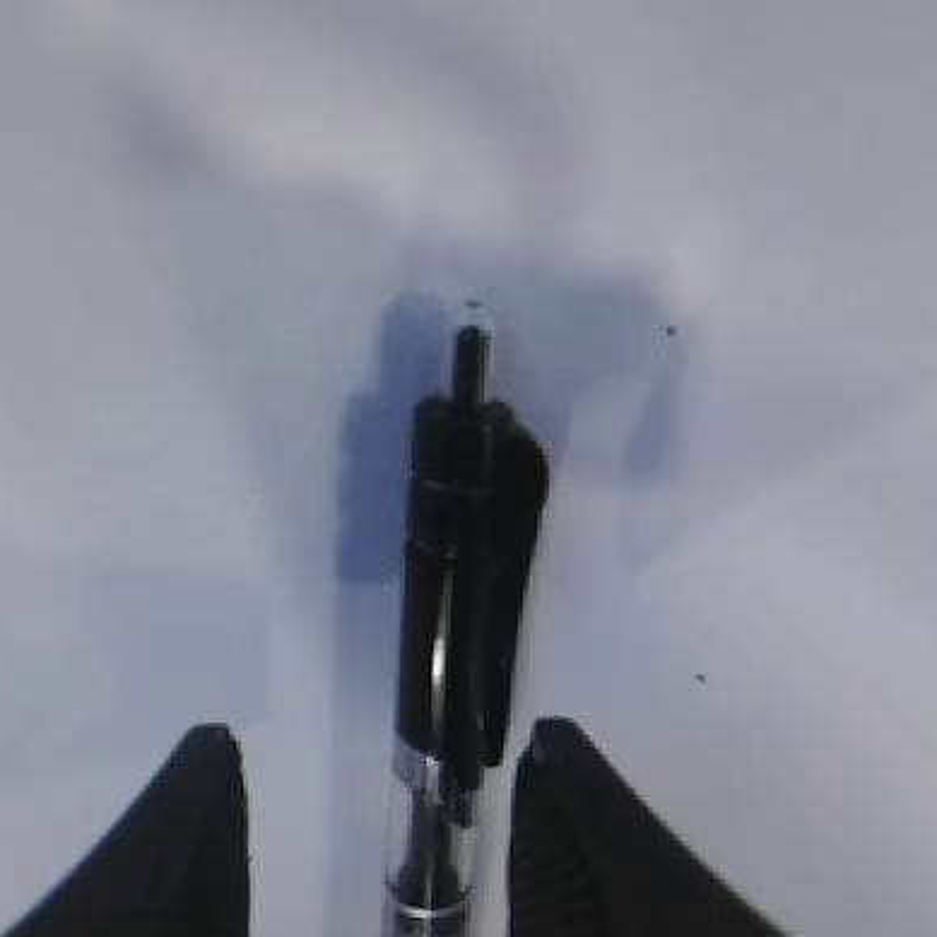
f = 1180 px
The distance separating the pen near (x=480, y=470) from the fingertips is 3cm.
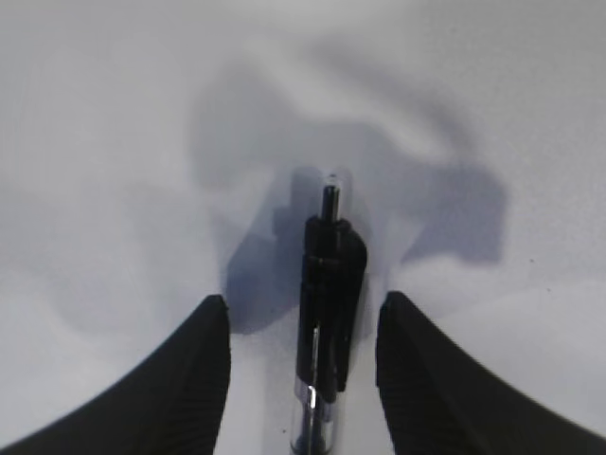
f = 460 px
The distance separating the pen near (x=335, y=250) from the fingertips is 2cm.
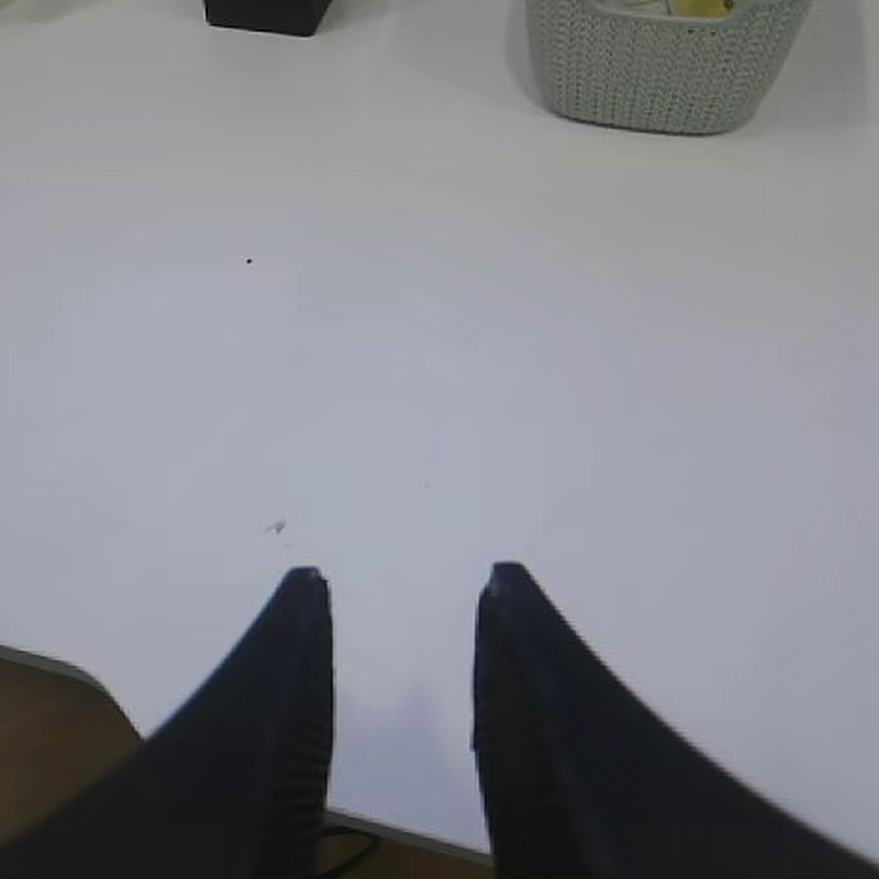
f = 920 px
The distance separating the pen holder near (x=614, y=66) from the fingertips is 43cm.
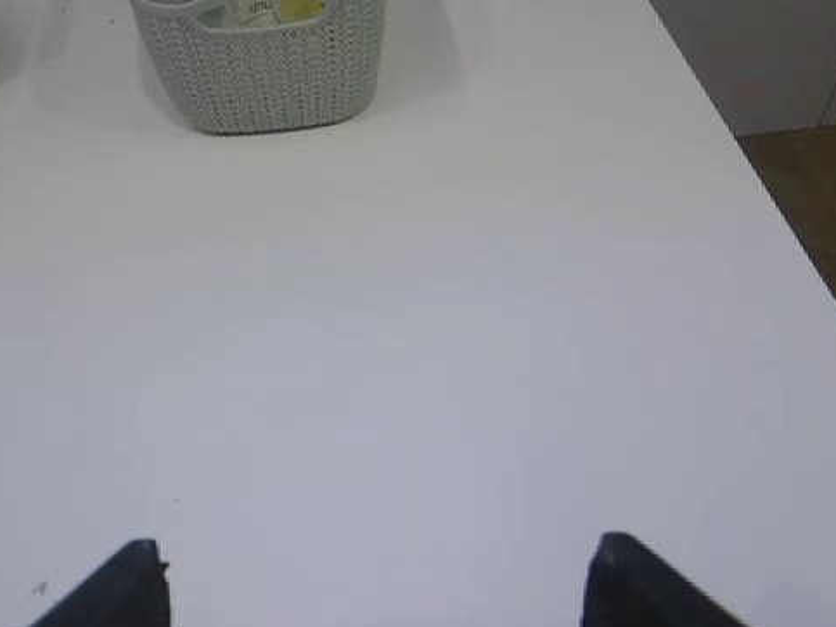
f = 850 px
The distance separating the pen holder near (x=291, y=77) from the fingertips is 43cm.
